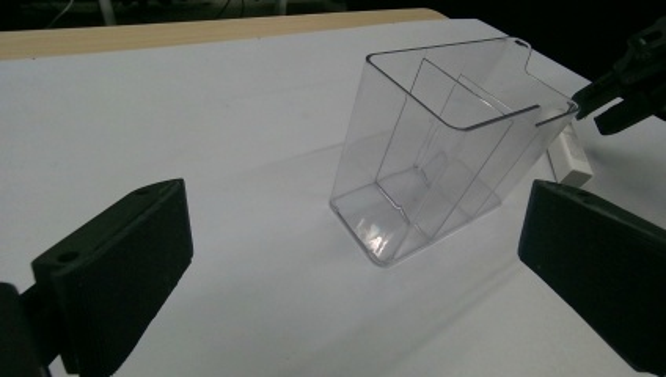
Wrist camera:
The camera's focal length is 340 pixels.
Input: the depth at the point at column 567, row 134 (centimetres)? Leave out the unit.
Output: 30.2
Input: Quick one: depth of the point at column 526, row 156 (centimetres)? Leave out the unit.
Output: 20.0
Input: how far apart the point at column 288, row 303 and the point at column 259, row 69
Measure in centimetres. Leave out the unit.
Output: 23.3
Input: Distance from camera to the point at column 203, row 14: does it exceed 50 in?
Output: yes
